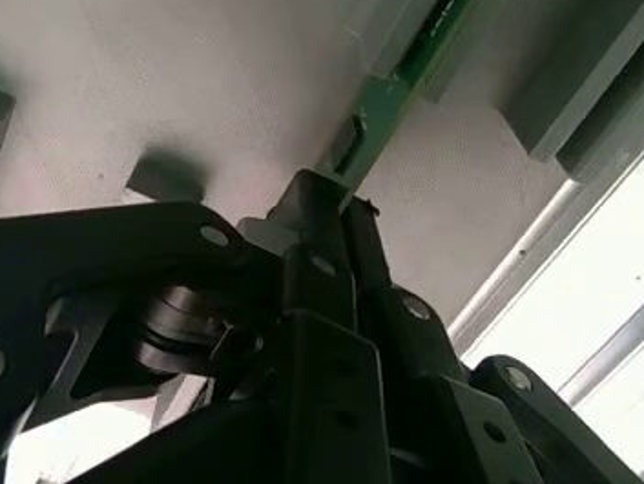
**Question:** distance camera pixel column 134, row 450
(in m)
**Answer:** Estimated at 0.076 m.

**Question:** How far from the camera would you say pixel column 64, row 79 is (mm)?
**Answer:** It's 154 mm away.

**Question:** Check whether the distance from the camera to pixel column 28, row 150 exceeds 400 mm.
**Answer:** no

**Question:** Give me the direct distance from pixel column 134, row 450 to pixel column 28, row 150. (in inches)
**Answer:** The distance is about 4.2 in.

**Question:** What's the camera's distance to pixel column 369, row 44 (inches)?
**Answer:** The depth is 5.7 in.

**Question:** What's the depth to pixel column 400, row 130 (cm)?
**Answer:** It's about 16.2 cm away.

